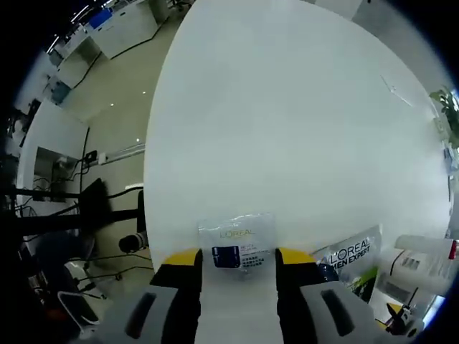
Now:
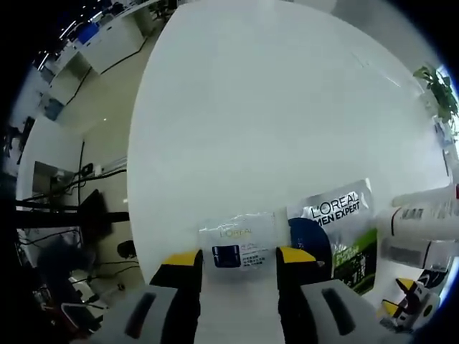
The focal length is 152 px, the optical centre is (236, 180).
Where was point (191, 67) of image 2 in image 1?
[221, 75]
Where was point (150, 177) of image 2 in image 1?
[174, 214]
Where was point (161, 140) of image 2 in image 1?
[185, 171]
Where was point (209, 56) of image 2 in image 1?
[241, 63]
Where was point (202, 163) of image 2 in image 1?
[235, 207]
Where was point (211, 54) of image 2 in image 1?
[244, 61]
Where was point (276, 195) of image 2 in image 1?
[304, 243]
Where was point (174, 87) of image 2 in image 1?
[200, 101]
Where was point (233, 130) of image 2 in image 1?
[271, 172]
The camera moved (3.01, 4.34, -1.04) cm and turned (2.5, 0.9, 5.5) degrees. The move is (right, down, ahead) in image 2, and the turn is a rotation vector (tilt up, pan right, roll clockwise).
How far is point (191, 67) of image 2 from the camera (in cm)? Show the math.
Match in image 1: (221, 75)
Lens distortion: too large to triangulate
Estimated depth ≈ 15.5 cm
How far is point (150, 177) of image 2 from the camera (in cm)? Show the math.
Match in image 1: (174, 214)
Lens distortion: too large to triangulate
Estimated depth ≈ 13.1 cm
